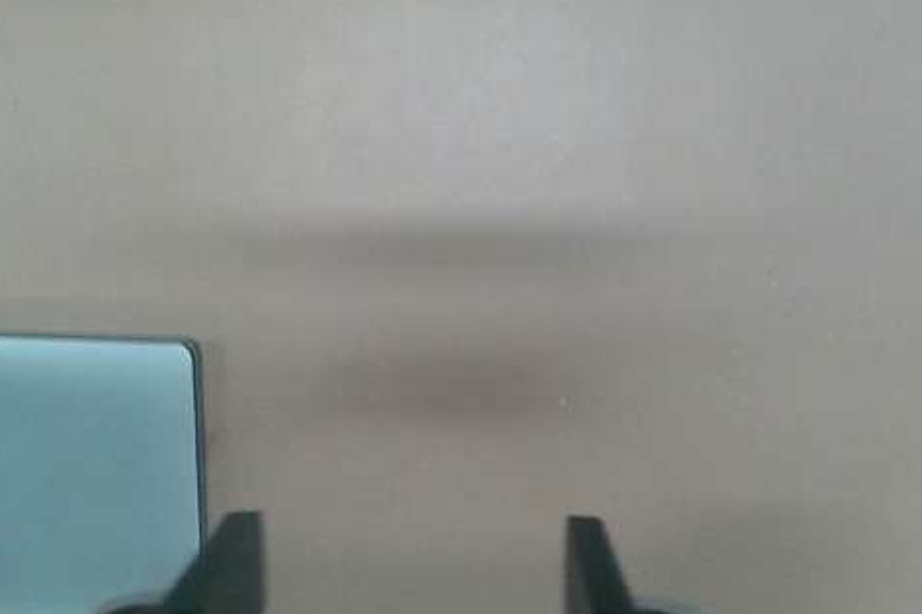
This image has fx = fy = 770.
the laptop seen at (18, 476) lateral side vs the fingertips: left
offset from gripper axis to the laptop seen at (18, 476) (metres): 0.27 left, 0.11 down
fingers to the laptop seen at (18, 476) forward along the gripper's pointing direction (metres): 0.31
